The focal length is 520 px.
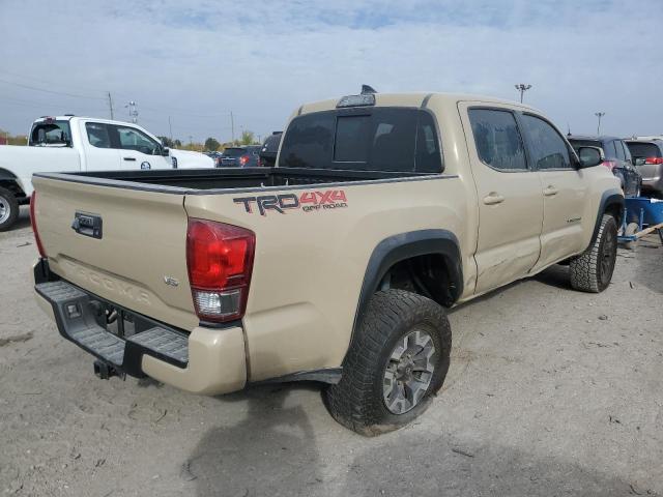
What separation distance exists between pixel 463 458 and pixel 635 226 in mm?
6400

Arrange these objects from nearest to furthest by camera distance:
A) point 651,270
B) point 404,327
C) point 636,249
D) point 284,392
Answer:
point 404,327 < point 284,392 < point 651,270 < point 636,249

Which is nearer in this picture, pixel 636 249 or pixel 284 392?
pixel 284 392

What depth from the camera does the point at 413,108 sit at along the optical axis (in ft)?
11.4

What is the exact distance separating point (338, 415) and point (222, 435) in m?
0.65

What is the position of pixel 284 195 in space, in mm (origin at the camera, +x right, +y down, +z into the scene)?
(-203, -230, 2242)

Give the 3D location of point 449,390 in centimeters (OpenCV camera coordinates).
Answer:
(76, 92, 335)

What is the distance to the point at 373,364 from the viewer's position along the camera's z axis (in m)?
2.61

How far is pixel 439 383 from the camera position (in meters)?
3.17

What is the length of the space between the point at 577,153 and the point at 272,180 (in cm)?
290

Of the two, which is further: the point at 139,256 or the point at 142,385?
the point at 142,385

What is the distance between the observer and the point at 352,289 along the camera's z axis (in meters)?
2.48

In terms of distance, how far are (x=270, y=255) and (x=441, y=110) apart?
180cm

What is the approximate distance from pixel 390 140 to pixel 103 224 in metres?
1.99

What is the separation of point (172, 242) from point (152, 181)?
6.17 ft

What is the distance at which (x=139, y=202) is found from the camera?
226cm

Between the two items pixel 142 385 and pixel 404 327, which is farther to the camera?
pixel 142 385

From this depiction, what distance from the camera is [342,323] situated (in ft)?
8.11

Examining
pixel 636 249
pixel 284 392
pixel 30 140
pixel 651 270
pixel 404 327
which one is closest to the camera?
pixel 404 327

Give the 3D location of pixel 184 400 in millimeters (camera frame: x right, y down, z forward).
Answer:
(-908, 940, 3219)

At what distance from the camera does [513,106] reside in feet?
13.4

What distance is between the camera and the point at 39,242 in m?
3.16

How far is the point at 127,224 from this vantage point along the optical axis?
7.75ft
